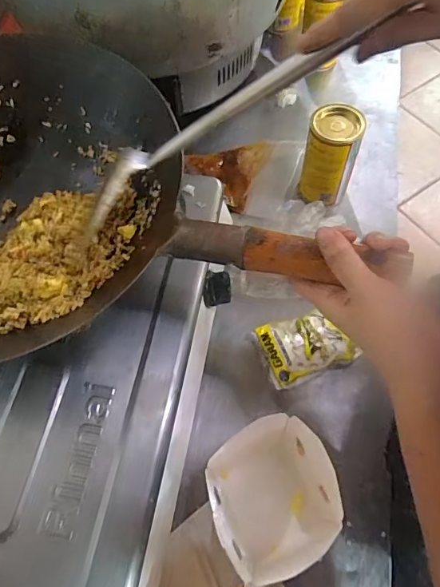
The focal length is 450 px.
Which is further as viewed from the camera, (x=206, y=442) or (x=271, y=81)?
(x=206, y=442)

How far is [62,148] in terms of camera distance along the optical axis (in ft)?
1.73

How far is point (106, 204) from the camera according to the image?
0.37 m

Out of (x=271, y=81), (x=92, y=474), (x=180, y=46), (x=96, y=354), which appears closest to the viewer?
(x=271, y=81)

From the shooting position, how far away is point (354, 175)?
714 mm

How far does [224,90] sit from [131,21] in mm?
244

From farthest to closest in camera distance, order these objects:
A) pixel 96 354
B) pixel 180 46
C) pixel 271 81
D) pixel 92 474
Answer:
1. pixel 180 46
2. pixel 96 354
3. pixel 92 474
4. pixel 271 81

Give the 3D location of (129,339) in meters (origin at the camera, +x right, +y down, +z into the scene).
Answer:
(-0.099, 0.045, 0.484)

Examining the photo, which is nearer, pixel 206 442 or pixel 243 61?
pixel 206 442

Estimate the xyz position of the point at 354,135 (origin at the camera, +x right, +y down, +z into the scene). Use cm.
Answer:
(17.4, -21.0, 56.5)

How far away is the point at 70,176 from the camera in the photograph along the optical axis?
0.53 m

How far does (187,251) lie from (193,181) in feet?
0.66

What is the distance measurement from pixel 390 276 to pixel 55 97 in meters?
0.44

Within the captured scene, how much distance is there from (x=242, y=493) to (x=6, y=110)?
1.764 feet

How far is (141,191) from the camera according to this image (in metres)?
0.47

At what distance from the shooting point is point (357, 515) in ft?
1.72

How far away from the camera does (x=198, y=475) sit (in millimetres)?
559

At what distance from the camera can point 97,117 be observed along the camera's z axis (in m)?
0.51

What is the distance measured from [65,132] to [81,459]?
372 millimetres

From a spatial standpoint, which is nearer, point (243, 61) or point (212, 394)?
point (212, 394)

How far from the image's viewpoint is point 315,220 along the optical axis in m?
0.61

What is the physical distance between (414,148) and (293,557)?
1.70m

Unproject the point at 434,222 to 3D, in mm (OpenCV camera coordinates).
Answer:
(758, -270, 1608)
